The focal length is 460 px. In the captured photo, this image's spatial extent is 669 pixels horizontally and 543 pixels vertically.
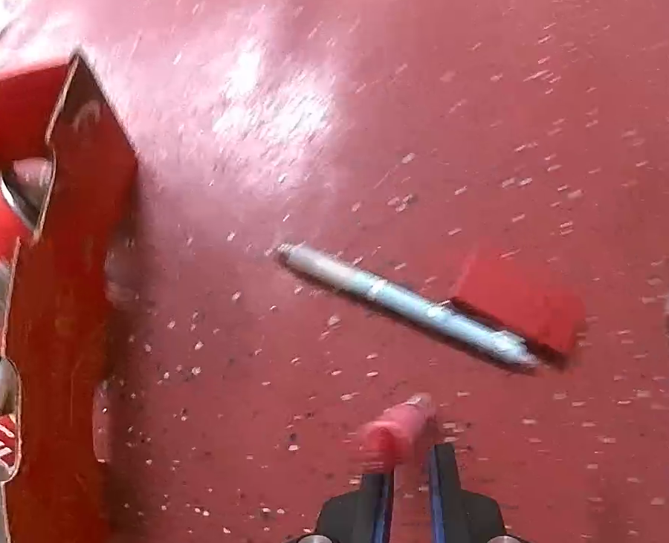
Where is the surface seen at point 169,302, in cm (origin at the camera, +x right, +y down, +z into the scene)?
(-8.5, 1.4, 22.6)

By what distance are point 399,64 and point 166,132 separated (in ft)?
0.488

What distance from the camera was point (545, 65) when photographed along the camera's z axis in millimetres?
278

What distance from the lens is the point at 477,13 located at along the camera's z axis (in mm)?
292

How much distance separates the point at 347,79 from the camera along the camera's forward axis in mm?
269

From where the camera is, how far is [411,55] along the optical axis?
277 millimetres

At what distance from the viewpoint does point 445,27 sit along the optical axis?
0.286 meters

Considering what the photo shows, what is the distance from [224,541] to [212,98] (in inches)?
9.77

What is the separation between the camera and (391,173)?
0.818 ft

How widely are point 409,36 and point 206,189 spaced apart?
16.8 centimetres

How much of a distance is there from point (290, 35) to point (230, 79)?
2.07 inches

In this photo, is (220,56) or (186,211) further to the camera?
(220,56)

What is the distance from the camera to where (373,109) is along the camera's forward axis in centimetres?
26.2

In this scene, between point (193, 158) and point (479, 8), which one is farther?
point (479, 8)

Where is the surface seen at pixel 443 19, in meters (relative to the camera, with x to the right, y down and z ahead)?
(0.069, -0.184, 0.289)

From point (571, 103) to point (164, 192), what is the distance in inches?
10.31

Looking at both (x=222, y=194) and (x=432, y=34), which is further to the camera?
(x=432, y=34)

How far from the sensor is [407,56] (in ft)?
0.906

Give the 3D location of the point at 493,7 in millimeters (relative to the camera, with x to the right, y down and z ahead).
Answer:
(110, -208, 296)

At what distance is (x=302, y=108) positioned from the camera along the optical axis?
26.2 centimetres

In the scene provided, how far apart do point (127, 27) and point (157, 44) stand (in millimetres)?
43
